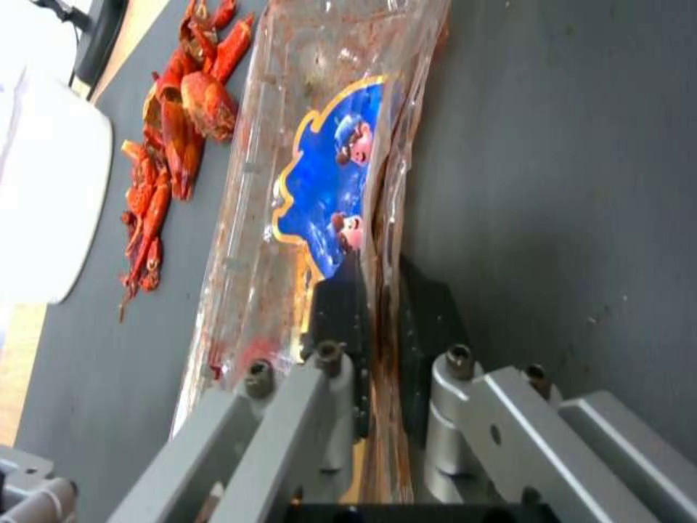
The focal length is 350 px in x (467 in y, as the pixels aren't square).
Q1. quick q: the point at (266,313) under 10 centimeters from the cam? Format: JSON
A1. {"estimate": false}

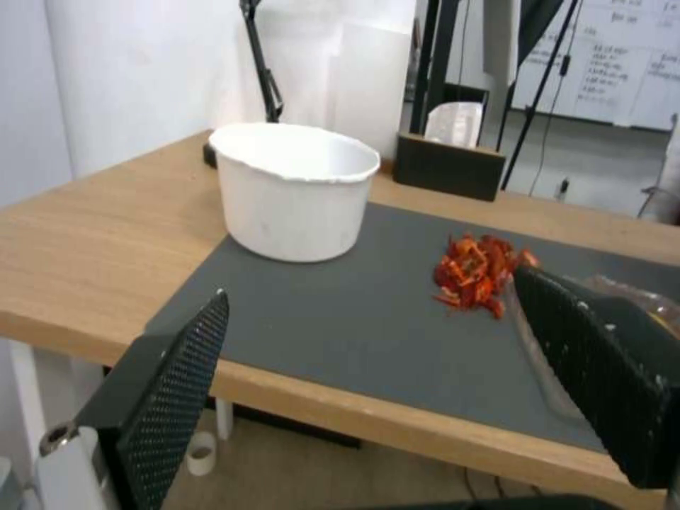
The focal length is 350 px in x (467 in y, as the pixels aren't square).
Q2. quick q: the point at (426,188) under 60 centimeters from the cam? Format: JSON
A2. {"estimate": false}

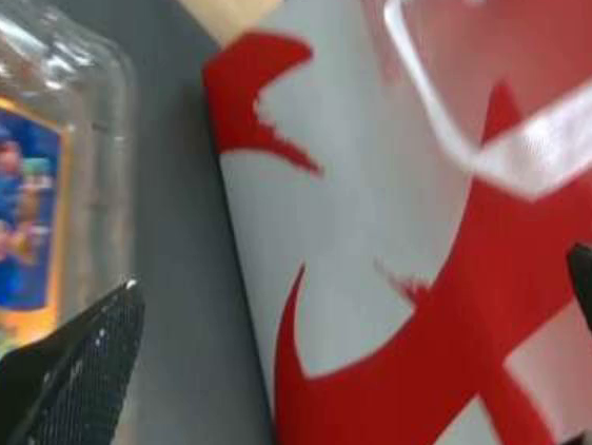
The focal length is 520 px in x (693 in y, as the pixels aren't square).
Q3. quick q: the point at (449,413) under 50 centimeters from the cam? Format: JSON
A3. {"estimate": true}

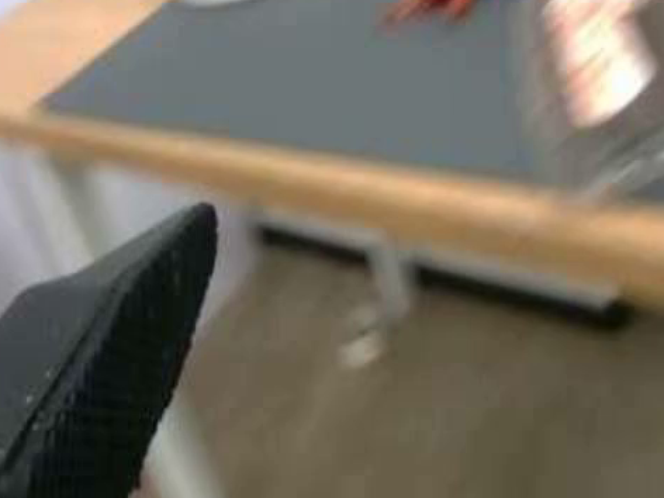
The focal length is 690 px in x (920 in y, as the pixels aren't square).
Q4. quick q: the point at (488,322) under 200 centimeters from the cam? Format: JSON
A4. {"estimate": true}

